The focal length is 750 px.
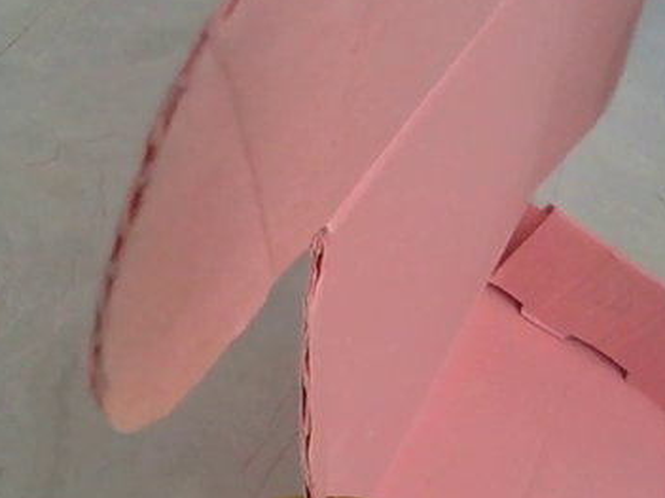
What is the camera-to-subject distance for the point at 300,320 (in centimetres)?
23.5

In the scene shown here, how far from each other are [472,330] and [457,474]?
5.2cm

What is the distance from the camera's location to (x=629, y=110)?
1.190 ft

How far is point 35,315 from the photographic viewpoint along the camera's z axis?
205mm

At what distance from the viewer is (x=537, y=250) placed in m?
0.248

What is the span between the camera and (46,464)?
0.185 meters

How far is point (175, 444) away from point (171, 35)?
0.520 ft

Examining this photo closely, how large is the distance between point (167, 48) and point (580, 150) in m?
0.182

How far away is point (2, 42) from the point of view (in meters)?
0.252

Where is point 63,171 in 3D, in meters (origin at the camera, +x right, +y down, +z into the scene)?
(-0.085, -0.025, 0.233)

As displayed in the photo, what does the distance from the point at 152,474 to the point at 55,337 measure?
47 mm

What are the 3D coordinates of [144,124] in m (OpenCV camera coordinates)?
(-0.065, -0.043, 0.255)

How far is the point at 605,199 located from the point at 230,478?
0.670 ft

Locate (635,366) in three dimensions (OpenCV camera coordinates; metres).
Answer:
(0.105, 0.041, 0.259)

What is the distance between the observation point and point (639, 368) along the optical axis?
25.9 cm

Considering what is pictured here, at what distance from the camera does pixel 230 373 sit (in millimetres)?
216

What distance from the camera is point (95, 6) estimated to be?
276mm

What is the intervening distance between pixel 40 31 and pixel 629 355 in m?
0.235
